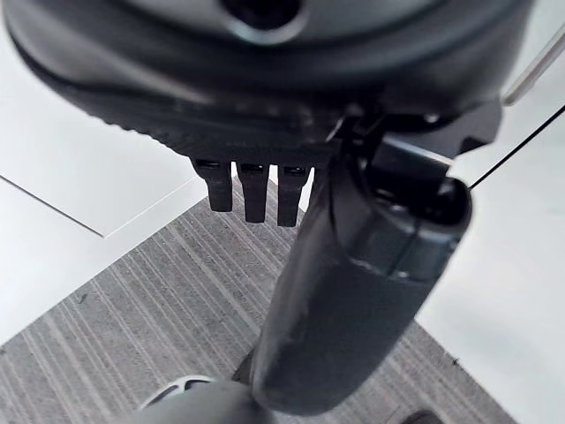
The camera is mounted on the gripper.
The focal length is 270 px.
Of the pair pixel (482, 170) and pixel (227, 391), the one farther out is pixel (482, 170).
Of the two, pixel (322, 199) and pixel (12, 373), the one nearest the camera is pixel (322, 199).
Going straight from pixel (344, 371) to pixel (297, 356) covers 0.6 inches.
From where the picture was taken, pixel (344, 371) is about 3.0 inches away.
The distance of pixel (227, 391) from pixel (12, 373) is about 27.5 inches.
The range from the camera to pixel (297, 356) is 3.1 inches.
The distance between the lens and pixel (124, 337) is 23.0 inches.
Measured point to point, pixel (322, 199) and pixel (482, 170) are 9.7 inches apart.
